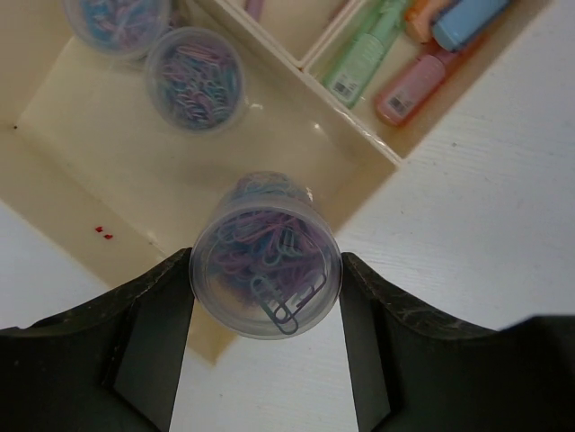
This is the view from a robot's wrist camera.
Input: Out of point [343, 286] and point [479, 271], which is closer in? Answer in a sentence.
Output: Between point [479, 271] and point [343, 286], the nearer to the camera turns out to be point [343, 286].
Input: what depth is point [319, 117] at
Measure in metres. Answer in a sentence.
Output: From the lens, point [319, 117] is about 0.24 metres away.
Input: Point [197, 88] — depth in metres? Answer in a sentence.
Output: Measured from the camera, point [197, 88] is 0.21 metres away.
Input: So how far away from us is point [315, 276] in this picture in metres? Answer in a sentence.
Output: The camera sees point [315, 276] at a depth of 0.14 metres.
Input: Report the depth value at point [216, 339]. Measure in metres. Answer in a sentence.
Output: From where the picture was taken, point [216, 339] is about 0.23 metres away.
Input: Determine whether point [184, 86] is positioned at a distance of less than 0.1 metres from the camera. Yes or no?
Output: no
